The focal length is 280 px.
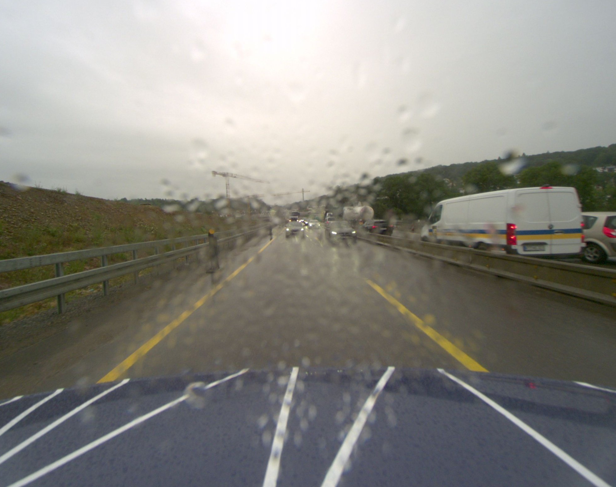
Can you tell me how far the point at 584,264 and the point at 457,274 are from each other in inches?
116

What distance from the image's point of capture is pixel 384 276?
8.53 meters

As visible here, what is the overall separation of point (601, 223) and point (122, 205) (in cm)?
2755

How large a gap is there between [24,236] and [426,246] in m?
16.2

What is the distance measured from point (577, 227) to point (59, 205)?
2243 centimetres

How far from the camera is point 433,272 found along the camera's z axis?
29.1ft

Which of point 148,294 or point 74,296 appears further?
point 148,294

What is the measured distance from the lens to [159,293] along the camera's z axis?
7.19 m

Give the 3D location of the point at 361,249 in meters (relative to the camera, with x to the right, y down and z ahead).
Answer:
(2.93, 0.30, 15.80)

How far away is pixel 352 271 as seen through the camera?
30.6 feet

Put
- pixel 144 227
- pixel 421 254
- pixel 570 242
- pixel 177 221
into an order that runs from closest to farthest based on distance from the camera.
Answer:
pixel 570 242, pixel 421 254, pixel 144 227, pixel 177 221

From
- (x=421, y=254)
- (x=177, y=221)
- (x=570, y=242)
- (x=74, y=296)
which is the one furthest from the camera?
(x=177, y=221)

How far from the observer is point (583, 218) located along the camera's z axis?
6790 millimetres

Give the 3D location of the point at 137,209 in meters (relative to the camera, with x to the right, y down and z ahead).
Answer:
(-15.00, -2.94, 23.93)

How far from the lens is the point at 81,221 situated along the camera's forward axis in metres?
15.5

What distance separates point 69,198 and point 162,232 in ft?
19.5

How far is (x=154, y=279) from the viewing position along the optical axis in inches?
365

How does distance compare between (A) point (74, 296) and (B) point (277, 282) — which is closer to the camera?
(A) point (74, 296)

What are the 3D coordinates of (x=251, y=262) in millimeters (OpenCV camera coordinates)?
(-2471, 791, 12192)

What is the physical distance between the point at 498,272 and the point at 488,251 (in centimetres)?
123

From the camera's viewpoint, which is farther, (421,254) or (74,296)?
(421,254)

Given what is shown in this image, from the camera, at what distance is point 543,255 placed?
22.5ft

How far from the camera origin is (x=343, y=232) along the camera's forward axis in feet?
66.9
